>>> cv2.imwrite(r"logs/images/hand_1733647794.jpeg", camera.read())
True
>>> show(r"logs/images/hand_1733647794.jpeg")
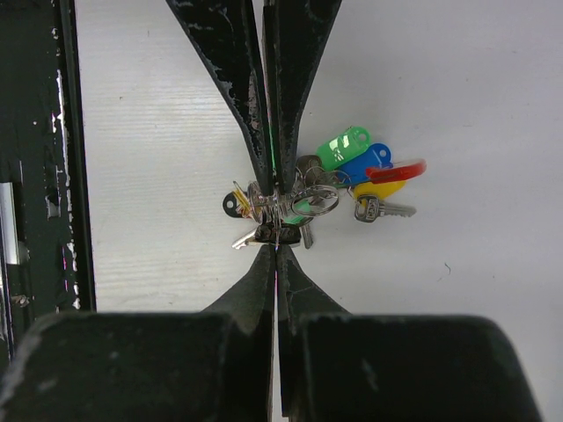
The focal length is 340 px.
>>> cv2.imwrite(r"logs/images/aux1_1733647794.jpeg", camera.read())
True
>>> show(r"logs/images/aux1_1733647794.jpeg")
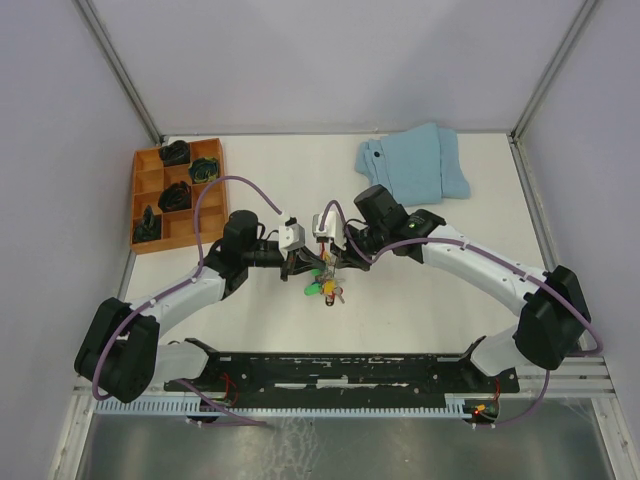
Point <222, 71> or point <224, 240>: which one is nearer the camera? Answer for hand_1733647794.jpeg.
point <222, 71>

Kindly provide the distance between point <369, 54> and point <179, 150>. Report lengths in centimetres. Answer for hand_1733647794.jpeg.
17.8 cm

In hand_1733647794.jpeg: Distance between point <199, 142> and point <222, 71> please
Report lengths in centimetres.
20.4 cm

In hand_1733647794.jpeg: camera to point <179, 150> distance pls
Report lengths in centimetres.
28.7 cm

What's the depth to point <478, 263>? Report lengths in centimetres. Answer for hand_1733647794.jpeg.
29.5 cm

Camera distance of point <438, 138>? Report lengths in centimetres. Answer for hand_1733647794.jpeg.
28.8 cm

